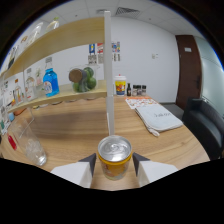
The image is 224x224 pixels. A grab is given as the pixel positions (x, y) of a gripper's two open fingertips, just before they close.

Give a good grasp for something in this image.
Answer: [[93, 157], [135, 156]]

